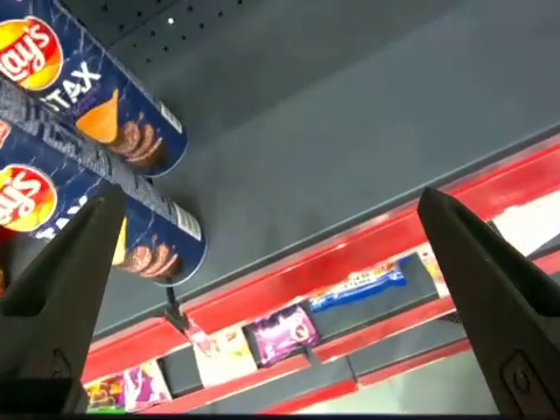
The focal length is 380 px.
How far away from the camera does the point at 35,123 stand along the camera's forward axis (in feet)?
0.614

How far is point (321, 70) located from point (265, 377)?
1.839 feet

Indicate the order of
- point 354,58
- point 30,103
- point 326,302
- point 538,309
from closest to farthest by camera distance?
point 538,309 → point 30,103 → point 354,58 → point 326,302

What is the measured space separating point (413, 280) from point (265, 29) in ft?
1.529

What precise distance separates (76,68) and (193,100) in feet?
0.501

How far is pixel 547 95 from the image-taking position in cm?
29.0

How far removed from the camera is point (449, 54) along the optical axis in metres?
0.333

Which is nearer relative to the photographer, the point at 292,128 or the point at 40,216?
the point at 40,216

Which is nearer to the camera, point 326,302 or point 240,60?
point 240,60

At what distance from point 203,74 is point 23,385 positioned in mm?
414

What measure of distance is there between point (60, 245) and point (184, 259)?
220 mm

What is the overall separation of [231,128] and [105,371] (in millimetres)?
265

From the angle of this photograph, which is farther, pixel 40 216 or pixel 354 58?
pixel 354 58

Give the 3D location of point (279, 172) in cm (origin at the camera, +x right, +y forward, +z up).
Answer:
(-0.3, 33.9, 3.2)

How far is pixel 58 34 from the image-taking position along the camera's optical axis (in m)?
0.255

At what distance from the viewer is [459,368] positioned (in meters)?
1.014

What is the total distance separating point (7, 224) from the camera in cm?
20.5

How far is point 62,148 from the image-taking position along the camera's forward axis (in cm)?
19.8

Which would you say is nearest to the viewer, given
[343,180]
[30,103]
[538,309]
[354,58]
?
[538,309]

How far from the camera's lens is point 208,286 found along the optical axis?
0.314 meters

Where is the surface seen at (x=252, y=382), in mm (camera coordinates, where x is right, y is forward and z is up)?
(-54, 709, -320)

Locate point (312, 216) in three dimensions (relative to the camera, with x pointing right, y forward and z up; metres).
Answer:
(0.023, 0.310, -0.006)

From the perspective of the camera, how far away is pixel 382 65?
0.351 m
